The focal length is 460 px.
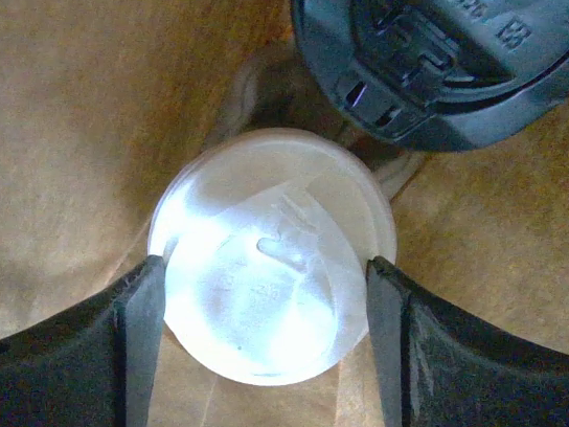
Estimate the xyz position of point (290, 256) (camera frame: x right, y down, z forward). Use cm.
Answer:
(0.2, 1.3, 13.6)

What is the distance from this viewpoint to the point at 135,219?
16.5 centimetres

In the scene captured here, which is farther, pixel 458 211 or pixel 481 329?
pixel 458 211

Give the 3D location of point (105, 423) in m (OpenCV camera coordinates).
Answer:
(-0.031, 0.037, 0.078)

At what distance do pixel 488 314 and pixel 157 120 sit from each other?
136 mm

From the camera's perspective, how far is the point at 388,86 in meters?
0.119

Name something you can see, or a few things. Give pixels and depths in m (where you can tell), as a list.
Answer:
- takeout coffee (269, 284): 0.137 m
- black lid (468, 32)

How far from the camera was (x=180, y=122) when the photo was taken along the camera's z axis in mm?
155

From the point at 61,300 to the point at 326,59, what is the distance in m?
0.138

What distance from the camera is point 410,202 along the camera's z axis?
15.5cm

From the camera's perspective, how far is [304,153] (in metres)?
0.130

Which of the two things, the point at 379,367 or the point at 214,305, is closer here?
the point at 379,367

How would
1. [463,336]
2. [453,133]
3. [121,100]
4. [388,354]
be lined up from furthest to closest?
[121,100]
[453,133]
[388,354]
[463,336]

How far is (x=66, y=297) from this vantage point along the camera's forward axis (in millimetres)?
177

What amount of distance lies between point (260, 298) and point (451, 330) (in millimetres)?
69

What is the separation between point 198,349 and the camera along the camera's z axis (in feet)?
0.460

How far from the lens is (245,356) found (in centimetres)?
14.1

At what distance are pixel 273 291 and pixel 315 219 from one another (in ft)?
0.083
